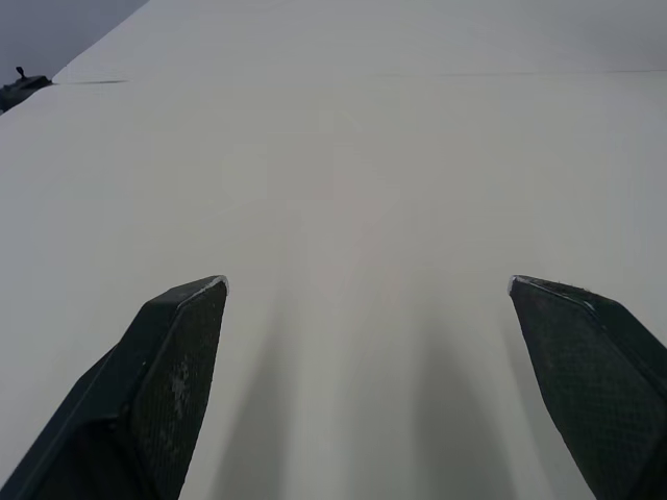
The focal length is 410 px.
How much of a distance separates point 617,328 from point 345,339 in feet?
0.274

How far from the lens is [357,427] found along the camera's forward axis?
11.5cm

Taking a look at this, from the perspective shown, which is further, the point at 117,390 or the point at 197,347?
the point at 197,347

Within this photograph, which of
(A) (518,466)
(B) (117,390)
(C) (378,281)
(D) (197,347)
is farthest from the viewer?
(C) (378,281)

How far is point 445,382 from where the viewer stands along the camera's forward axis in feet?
0.401

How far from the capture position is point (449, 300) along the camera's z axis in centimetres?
14.3

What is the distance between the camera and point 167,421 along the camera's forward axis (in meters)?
0.064

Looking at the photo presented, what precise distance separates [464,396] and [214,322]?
0.246 ft

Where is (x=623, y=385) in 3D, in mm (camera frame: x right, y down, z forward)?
(43, 21, 61)

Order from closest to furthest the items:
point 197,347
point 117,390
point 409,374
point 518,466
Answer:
point 117,390 < point 197,347 < point 518,466 < point 409,374

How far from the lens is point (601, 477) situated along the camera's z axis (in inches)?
2.63

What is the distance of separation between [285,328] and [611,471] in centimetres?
9.7

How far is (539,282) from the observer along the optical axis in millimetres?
89

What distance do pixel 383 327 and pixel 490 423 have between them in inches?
1.68

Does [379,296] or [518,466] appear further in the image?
[379,296]

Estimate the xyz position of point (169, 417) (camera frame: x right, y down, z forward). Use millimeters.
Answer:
(-26, 27, 65)

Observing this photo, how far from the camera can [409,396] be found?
120mm

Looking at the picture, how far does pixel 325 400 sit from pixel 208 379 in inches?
1.79

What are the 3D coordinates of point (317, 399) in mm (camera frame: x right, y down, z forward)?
(-5, 44, 122)

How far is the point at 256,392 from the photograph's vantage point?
0.408 ft

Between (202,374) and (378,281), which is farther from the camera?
(378,281)

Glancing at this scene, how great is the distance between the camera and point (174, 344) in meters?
0.068
